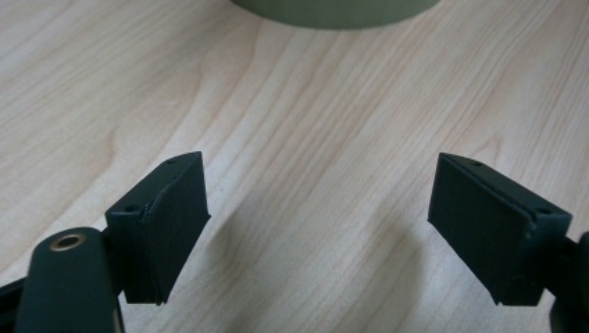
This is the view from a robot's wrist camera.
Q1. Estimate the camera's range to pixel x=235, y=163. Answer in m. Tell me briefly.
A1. Around 0.122 metres.

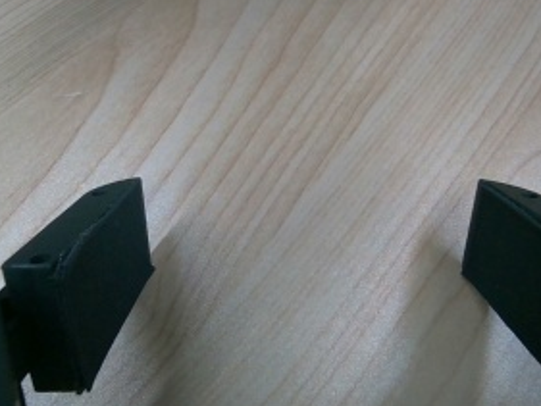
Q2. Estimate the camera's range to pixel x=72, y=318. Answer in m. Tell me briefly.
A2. Around 0.063 metres.

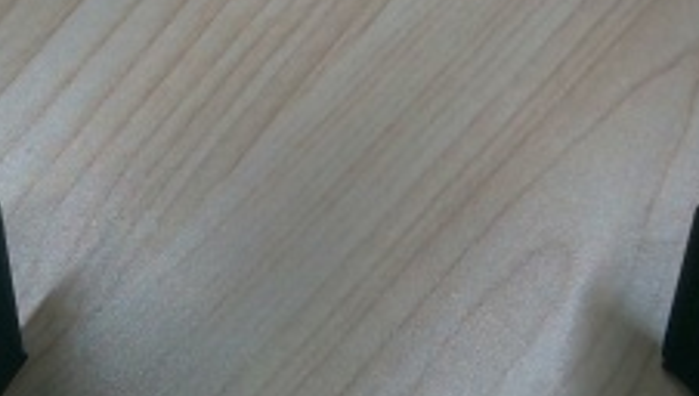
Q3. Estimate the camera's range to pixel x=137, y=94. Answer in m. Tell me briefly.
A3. Around 0.111 metres.

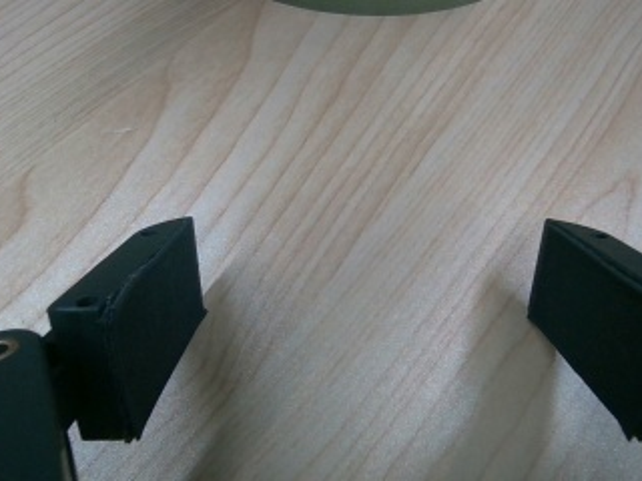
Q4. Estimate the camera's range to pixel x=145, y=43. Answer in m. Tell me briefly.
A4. Around 0.142 metres.

